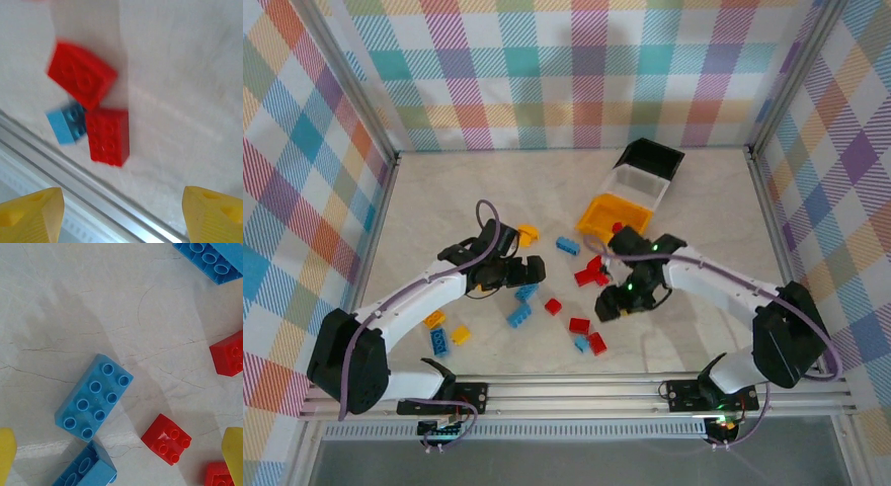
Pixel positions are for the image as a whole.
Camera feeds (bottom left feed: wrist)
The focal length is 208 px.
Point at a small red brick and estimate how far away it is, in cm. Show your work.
Pixel: (166, 438)
Edge pixels: (149, 426), (182, 451)
Apparent span = √((182 - 149)² + (451 - 426)²) = 41 px
True span ≈ 3.6 cm
Distance from the camera = focal length · true span / apparent span = 208 · 3.6 / 41 = 18.3 cm
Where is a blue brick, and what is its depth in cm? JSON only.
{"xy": [95, 403], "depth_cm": 16.0}
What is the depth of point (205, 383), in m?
0.214
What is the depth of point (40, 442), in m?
0.167
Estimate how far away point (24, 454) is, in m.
0.164
